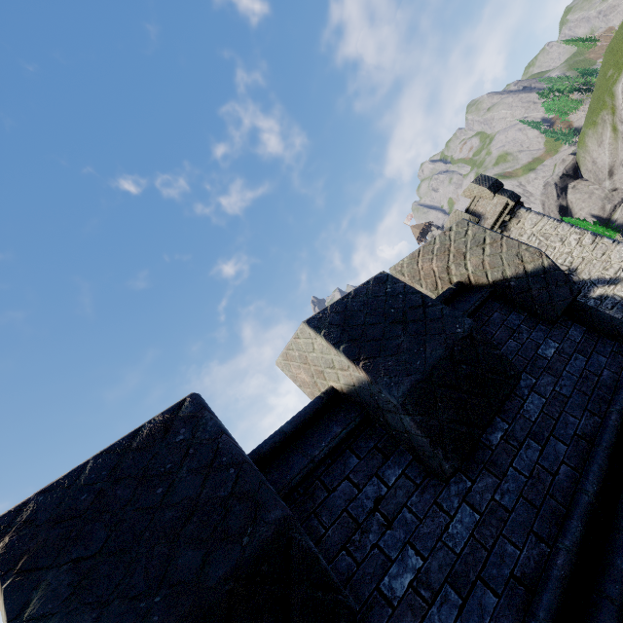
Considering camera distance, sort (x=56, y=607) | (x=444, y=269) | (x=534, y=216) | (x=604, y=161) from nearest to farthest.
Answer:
(x=56, y=607) < (x=444, y=269) < (x=534, y=216) < (x=604, y=161)

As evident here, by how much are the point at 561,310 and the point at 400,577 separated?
3.61 metres

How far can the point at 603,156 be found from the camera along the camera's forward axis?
61969 millimetres

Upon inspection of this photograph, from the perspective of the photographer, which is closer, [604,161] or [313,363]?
[313,363]

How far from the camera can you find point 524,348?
12.0 feet

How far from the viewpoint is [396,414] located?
2590 millimetres

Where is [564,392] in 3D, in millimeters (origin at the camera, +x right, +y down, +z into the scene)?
(2632, 847, 3246)

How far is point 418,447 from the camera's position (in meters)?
2.58

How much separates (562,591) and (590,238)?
2354 centimetres

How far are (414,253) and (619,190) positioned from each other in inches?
3473

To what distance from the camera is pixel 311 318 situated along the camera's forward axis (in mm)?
3131

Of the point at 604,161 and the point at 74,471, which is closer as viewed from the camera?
the point at 74,471

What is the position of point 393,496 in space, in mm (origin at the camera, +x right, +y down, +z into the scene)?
(656, 1479, 2484)

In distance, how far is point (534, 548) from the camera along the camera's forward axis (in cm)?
228

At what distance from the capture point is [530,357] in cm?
356

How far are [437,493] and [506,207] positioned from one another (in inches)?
936

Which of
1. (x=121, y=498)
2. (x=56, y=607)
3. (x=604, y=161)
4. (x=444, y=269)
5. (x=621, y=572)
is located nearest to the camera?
(x=56, y=607)

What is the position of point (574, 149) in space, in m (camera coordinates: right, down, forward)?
(62.02, -38.18, 73.38)

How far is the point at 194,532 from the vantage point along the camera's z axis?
1835mm

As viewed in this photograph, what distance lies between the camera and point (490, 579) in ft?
7.04

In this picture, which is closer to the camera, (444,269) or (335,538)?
(335,538)

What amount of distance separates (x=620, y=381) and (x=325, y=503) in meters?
3.44

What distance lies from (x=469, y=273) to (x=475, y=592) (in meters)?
3.64
